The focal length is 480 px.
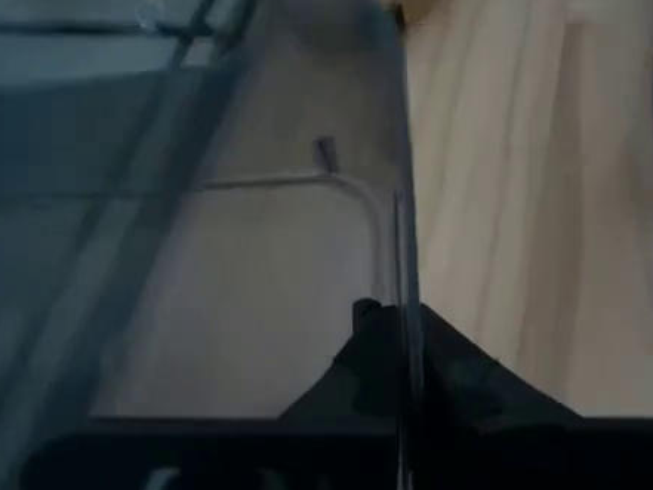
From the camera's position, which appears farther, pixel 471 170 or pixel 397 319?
pixel 471 170

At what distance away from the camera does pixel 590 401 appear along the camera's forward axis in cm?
22.9

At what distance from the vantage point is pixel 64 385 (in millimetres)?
264

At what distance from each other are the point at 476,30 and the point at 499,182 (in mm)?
140

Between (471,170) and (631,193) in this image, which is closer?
(631,193)

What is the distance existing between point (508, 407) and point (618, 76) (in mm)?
325

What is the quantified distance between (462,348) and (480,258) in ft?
0.694

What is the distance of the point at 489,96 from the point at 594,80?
69mm

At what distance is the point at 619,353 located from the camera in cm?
23.4

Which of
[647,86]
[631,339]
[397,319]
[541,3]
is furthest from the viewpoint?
[541,3]

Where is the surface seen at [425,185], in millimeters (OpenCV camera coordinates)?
(66, -39, 312)

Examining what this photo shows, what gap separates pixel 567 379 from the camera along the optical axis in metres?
0.236

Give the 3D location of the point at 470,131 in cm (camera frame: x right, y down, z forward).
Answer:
(9.8, -7.8, 32.0)

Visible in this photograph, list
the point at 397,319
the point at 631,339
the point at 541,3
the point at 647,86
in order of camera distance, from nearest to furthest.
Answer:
the point at 397,319 → the point at 631,339 → the point at 647,86 → the point at 541,3

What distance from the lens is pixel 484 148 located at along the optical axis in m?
0.311

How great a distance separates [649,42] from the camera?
0.307 meters

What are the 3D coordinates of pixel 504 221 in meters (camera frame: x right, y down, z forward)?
(0.108, -0.014, 0.284)

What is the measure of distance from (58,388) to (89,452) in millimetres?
269

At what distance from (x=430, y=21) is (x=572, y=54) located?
0.376 ft

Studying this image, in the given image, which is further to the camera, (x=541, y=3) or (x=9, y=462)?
(x=541, y=3)

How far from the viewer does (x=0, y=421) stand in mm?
263

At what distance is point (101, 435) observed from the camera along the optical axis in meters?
0.037

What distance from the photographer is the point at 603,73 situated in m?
0.307
